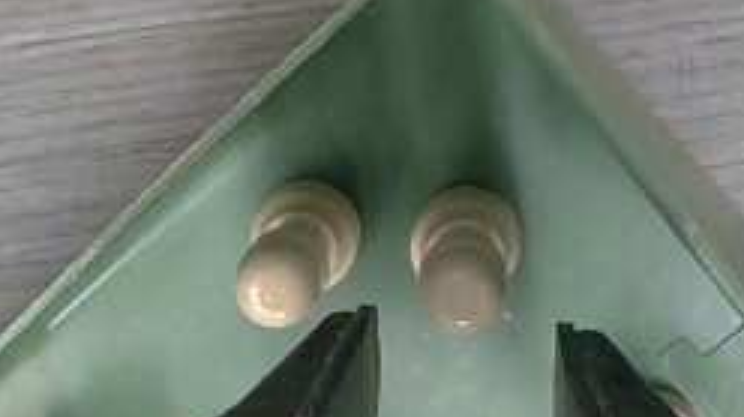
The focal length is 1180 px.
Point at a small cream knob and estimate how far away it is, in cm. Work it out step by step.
Position in the image: (307, 229)
Opposite edges: (252, 227), (334, 282)
Apparent size = sqrt((334 - 252)^2 + (282 - 227)^2) = 99 px
True size ≈ 1.3 cm
Depth = focal length * true size / apparent size = 1180 * 1.3 / 99 = 15.5 cm
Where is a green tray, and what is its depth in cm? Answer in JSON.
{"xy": [454, 76], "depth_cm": 16.8}
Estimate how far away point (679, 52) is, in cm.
17.0
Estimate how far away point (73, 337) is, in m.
0.182
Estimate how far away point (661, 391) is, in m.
0.183
